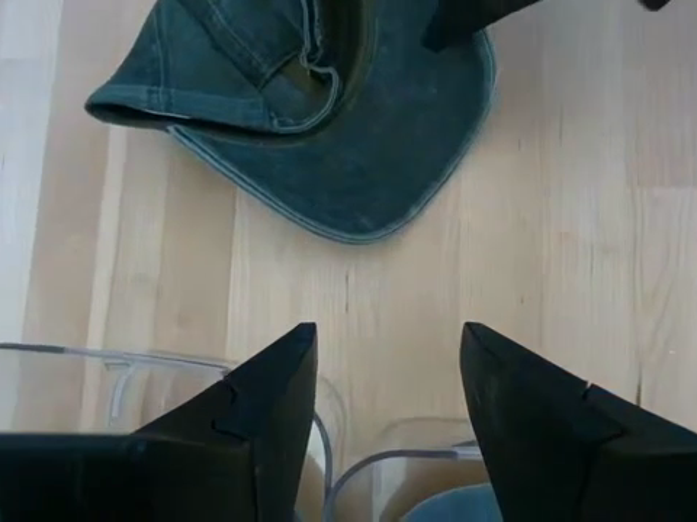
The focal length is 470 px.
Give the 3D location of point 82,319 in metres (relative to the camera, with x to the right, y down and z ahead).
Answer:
(-0.176, 0.039, 0.309)

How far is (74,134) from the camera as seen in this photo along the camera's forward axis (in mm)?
329

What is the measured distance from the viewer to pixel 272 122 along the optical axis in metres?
0.268

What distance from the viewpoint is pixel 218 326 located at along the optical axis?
29.6 centimetres

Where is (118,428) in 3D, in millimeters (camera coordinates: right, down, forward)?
(-146, 106, 294)

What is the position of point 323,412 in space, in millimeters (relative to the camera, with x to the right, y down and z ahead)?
(-15, 91, 279)

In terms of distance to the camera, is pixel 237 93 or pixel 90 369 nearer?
pixel 237 93

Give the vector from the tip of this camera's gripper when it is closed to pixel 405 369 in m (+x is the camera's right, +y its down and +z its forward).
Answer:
(0.024, 0.044, 0.167)

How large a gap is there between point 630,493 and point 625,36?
12.45 inches

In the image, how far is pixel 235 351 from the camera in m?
0.292

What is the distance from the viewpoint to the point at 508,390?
8.1 centimetres

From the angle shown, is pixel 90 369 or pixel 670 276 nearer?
pixel 670 276

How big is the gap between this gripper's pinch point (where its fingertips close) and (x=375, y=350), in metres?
0.174

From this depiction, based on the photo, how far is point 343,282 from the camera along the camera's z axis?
28.9 cm

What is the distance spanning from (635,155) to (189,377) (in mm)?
301

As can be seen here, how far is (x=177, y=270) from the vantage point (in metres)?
0.305

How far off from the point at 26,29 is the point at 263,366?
0.396 meters

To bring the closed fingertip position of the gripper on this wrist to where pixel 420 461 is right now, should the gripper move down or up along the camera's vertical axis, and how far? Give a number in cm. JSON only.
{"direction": "down", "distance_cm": 9.5}

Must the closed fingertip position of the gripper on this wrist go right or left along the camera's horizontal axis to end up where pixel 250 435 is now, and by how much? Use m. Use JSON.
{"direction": "left", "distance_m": 0.022}

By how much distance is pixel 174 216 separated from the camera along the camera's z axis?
1.018 ft

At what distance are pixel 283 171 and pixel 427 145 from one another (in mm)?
86

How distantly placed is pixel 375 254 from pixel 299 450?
0.207 meters

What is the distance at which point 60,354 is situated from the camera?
1.008 feet

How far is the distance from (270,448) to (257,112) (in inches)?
9.23
